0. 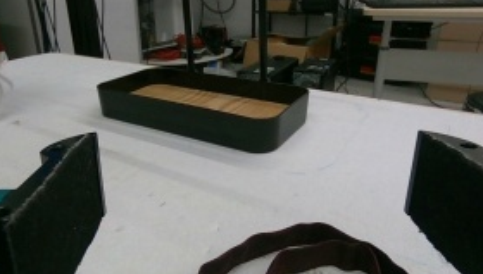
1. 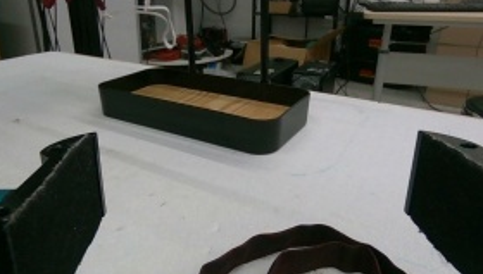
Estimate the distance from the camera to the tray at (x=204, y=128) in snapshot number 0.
Roughly 31.6 cm from the viewpoint.
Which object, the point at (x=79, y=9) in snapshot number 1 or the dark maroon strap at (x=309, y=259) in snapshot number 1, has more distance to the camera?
Probably the point at (x=79, y=9) in snapshot number 1.
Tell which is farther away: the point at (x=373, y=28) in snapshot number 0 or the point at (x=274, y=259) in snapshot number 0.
The point at (x=373, y=28) in snapshot number 0 is further away.
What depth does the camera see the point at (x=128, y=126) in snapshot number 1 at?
Looks like 35.0 cm.
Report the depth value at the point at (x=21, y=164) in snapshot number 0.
Somewhere near 27.9 cm.
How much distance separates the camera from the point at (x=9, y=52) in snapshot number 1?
The depth is 218.2 cm.
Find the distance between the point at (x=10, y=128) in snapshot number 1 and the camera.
34.2 cm from the camera.
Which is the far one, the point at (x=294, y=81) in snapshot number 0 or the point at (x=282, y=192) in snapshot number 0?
The point at (x=294, y=81) in snapshot number 0 is farther.
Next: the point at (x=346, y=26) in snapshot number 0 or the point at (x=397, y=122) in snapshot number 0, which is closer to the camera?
The point at (x=397, y=122) in snapshot number 0 is the nearer one.
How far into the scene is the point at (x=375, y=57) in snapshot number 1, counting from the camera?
Looks like 273.8 cm.
